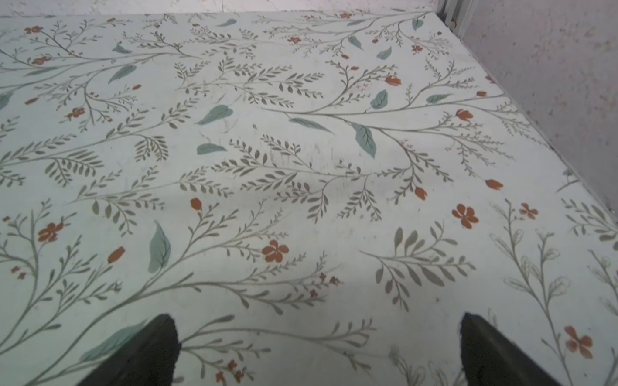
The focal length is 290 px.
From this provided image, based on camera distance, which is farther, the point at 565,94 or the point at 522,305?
the point at 565,94

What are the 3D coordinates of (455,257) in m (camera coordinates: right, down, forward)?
(0.094, 0.038, 0.186)

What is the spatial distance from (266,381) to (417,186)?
152 mm

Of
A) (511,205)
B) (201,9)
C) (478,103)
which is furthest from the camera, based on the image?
(201,9)

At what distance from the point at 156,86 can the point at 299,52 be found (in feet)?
0.497

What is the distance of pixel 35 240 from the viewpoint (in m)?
0.187

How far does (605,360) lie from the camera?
155 millimetres

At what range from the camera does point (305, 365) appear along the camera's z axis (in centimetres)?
15.3

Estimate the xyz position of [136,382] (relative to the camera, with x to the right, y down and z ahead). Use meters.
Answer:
(-0.044, 0.045, 0.082)

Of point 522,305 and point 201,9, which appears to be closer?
point 522,305

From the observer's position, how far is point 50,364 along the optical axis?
0.150 meters

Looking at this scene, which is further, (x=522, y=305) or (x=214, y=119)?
(x=214, y=119)

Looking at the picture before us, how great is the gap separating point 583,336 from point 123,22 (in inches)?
19.81

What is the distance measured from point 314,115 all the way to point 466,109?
0.150m

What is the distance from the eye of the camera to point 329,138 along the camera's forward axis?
0.246m

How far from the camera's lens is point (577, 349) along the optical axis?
158mm

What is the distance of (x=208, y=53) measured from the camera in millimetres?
317

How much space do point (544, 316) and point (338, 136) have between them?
0.175 metres

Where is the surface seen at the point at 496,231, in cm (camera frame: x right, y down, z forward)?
(12.9, 2.4, 19.8)

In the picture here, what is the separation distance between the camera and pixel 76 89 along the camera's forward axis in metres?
0.275

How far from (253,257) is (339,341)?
66mm

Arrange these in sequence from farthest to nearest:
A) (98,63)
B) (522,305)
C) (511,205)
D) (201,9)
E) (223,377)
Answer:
(201,9) → (98,63) → (511,205) → (522,305) → (223,377)

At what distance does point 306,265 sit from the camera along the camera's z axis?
0.182 meters
